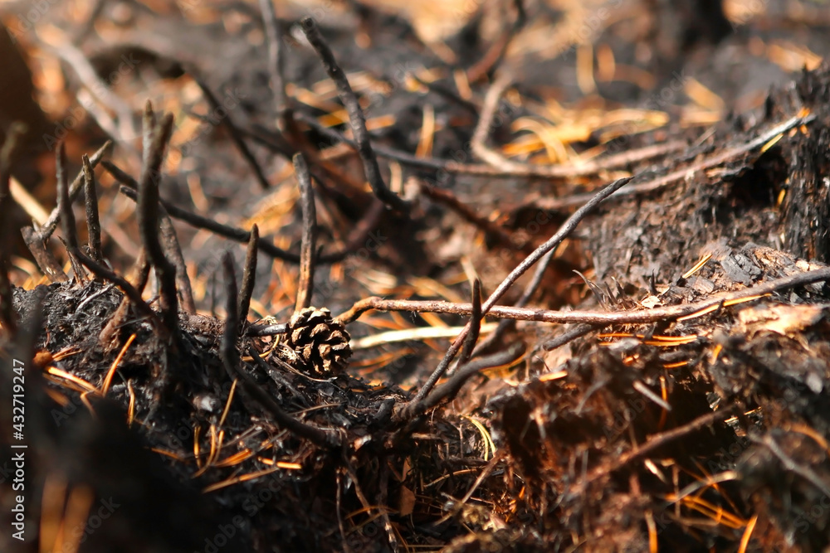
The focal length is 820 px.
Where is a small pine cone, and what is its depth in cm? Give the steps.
Location: (319, 341)
Edges: (298, 312), (339, 372)
Apparent size = sqrt((339 - 298)^2 + (372 - 312)^2) = 73 px
True size ≈ 3.6 cm
Distance = focal length * true size / apparent size = 820 * 3.6 / 73 = 40.4 cm
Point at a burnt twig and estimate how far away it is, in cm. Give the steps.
Location: (517, 168)
Edges: (295, 115), (683, 148)
Apparent size = sqrt((683 - 295)^2 + (148 - 115)^2) = 389 px
True size ≈ 25.7 cm
Distance = focal length * true size / apparent size = 820 * 25.7 / 389 = 54.2 cm
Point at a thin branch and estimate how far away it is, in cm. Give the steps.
Location: (243, 233)
Edges: (101, 163), (360, 245)
Apparent size = sqrt((360 - 101)^2 + (245 - 163)^2) = 272 px
True size ≈ 15.7 cm
Distance = focal length * true size / apparent size = 820 * 15.7 / 272 = 47.3 cm
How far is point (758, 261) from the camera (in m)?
0.397
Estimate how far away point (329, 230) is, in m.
0.594
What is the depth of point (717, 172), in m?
0.463
